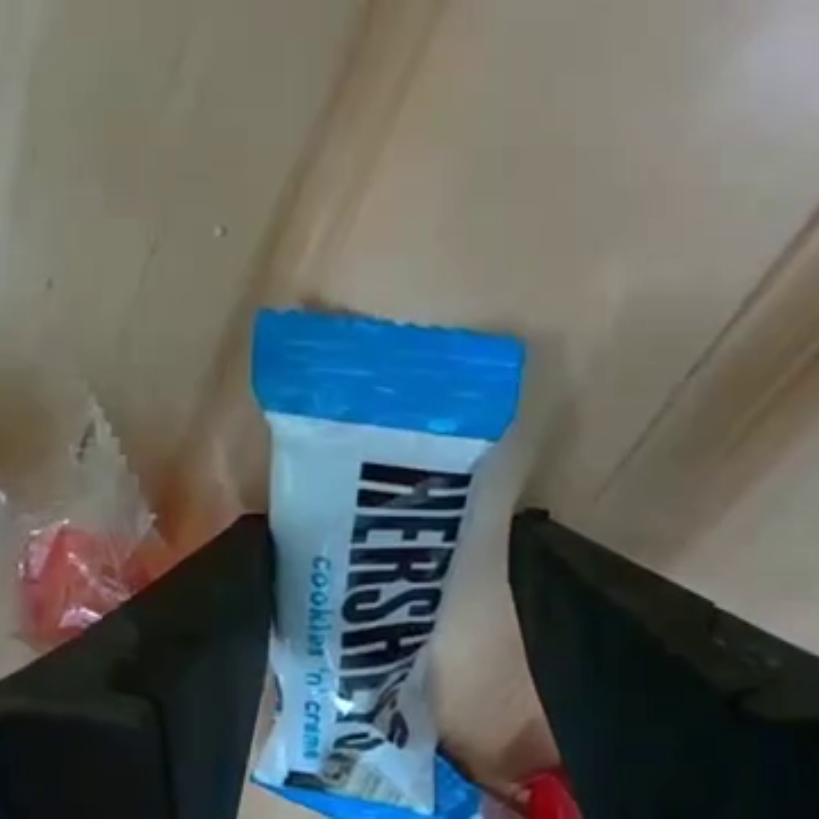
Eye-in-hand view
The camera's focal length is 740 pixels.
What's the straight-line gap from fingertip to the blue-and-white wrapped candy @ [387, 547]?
0.8 cm.

